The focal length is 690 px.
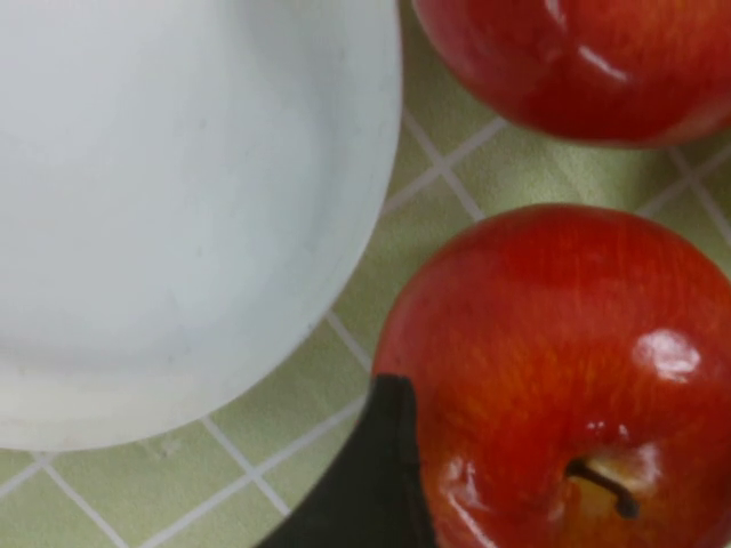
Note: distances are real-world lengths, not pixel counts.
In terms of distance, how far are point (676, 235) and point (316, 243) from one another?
0.300 ft

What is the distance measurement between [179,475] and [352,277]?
84 mm

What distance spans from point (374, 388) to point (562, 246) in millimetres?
50

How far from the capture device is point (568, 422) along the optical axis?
0.123 meters

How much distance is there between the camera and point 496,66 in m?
0.124

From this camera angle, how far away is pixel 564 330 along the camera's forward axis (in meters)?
0.123

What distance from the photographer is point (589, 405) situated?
12.2cm

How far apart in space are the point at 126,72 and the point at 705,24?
140mm

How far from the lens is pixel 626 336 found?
0.399 feet

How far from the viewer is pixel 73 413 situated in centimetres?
19.7

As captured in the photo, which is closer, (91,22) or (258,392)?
(91,22)

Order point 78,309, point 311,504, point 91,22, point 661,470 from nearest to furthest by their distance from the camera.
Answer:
point 311,504 → point 661,470 → point 91,22 → point 78,309

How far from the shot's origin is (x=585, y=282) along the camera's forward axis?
0.412 feet

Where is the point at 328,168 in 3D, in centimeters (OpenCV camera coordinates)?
(-0.9, -3.1, 18.6)

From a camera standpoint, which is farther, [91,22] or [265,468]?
[265,468]

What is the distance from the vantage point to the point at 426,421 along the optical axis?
129 millimetres

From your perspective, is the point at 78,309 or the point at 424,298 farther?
the point at 78,309

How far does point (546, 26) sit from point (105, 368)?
153 millimetres

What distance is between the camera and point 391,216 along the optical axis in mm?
191

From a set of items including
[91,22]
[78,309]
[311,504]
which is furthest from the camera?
[78,309]

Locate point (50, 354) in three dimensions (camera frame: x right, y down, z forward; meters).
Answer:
(-0.091, 0.021, 0.204)

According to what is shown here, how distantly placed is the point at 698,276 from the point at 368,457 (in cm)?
8.0

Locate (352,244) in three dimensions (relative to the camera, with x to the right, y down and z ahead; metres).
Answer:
(-0.002, -0.010, 0.182)
